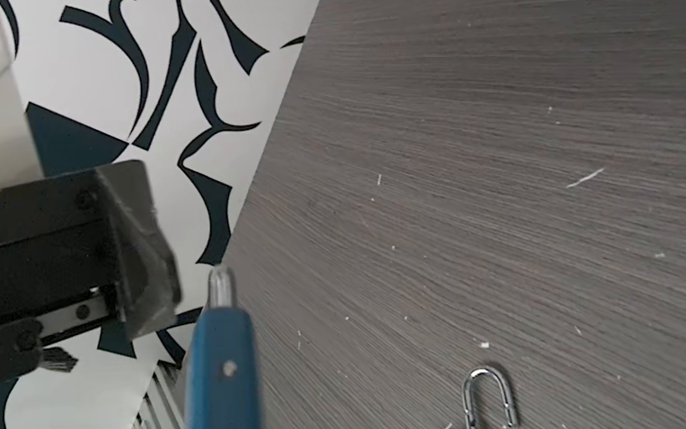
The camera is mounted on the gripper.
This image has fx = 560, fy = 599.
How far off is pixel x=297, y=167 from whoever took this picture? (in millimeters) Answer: 651
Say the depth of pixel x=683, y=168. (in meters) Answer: 0.34
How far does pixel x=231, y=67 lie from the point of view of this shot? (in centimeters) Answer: 76
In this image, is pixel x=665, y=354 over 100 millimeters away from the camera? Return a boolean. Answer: True
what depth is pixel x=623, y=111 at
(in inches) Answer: 15
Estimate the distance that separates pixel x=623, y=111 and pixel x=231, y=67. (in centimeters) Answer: 51
